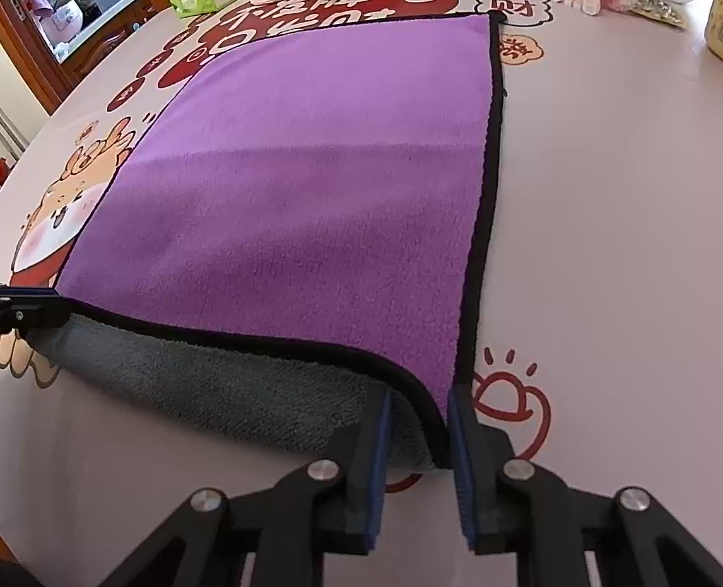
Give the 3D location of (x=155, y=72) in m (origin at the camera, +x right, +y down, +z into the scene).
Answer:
(-0.272, -0.275, 0.380)

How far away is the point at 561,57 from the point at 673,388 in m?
0.25

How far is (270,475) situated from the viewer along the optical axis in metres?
0.14

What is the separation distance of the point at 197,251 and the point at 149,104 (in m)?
0.26

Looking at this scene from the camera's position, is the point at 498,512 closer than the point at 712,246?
Yes

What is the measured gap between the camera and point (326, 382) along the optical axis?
0.13m

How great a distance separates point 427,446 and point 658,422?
9.6cm

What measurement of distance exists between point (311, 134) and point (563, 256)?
161 millimetres

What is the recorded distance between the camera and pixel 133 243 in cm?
21.8

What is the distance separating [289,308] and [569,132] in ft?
0.60

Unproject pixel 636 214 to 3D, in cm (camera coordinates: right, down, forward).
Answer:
(13.6, -4.1, 15.5)

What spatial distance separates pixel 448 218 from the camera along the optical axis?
0.17 meters

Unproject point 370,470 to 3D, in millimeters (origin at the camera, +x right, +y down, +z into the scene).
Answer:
(1, 36, 73)

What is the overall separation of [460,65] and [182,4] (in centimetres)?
55.5

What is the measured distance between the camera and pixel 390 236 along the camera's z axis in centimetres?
17.4

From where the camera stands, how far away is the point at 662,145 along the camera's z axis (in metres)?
0.17

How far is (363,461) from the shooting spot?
0.08 meters

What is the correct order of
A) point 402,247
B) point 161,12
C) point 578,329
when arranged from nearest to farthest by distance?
point 578,329 → point 402,247 → point 161,12

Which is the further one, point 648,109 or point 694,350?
point 648,109

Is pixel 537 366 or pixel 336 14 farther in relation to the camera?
pixel 336 14

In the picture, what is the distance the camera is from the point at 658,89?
7.65 inches

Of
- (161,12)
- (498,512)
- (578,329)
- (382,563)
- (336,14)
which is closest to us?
(498,512)

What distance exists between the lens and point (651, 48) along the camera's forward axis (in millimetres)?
221
